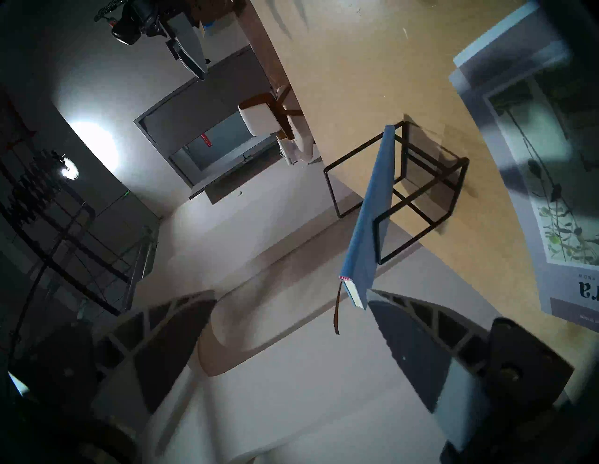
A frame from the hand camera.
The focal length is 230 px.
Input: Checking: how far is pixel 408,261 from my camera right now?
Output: 51.9in
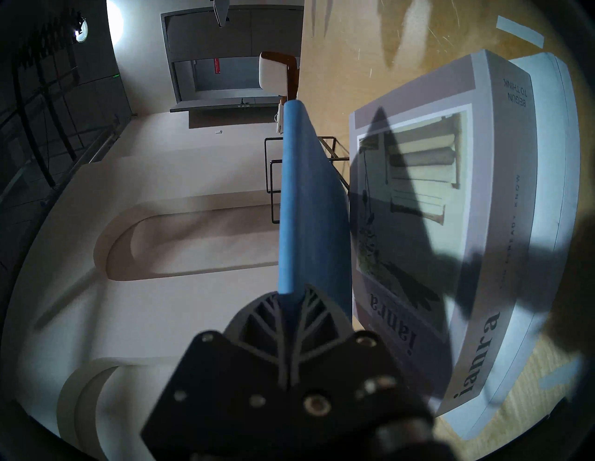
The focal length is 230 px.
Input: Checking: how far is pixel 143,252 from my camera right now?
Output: 68.8in
